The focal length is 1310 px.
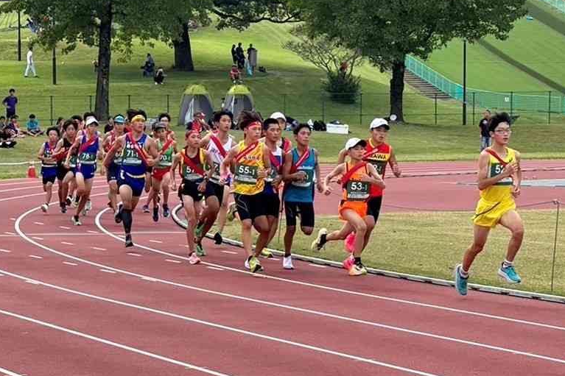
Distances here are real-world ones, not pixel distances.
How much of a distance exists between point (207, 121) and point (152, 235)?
34.0 metres

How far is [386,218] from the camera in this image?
26.4 m

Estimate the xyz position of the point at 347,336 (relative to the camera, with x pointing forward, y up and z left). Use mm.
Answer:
(12707, -1446, -630)

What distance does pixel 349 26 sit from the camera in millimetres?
64683

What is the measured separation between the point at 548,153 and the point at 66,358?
47039 millimetres

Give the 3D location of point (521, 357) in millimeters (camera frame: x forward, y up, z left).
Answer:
(11594, -1508, -2115)

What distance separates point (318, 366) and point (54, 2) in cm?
4919

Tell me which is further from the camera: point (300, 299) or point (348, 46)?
point (348, 46)

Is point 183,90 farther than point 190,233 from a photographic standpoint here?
Yes

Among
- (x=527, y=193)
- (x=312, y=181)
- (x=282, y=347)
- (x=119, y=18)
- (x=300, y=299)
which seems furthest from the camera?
(x=119, y=18)

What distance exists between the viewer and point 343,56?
260ft

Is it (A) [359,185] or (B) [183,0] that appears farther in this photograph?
(B) [183,0]

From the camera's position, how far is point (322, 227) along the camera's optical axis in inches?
959

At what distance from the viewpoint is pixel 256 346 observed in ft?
39.7

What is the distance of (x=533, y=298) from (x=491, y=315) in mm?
1410

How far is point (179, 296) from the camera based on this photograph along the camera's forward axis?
15515 mm

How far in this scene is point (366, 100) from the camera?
75.4 meters

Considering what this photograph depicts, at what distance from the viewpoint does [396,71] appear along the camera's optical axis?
6813 cm

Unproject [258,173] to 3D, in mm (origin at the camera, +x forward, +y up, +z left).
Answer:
(17765, 200, 330)

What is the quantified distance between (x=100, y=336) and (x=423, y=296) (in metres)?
4.51

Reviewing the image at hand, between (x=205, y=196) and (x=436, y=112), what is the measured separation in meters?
56.2

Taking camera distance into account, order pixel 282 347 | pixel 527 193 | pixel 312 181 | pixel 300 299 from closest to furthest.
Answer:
1. pixel 282 347
2. pixel 300 299
3. pixel 312 181
4. pixel 527 193

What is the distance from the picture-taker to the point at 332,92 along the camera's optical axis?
73998 mm
